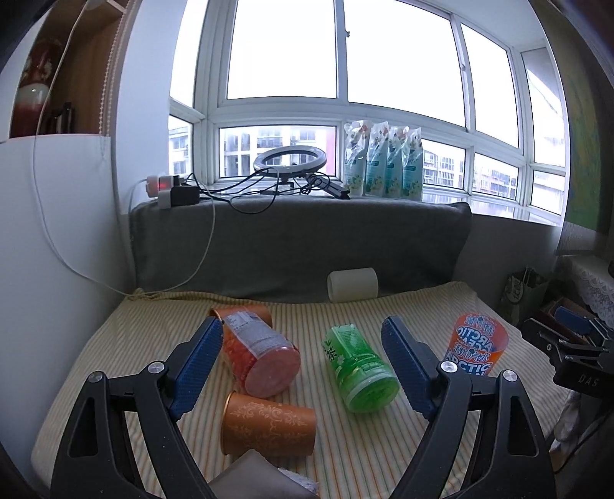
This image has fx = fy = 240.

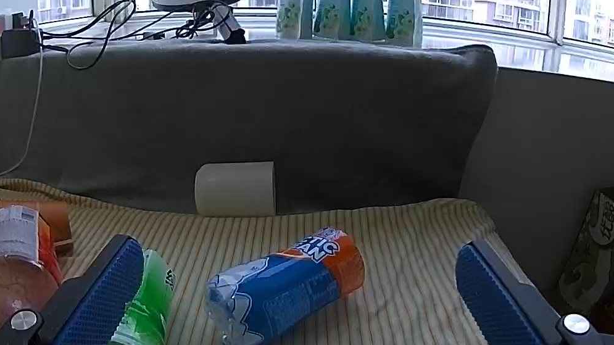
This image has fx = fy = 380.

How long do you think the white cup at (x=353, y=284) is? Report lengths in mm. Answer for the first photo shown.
108
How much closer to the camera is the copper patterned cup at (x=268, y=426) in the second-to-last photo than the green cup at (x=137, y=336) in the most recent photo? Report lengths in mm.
41
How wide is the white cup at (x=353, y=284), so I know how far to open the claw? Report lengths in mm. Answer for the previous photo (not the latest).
67
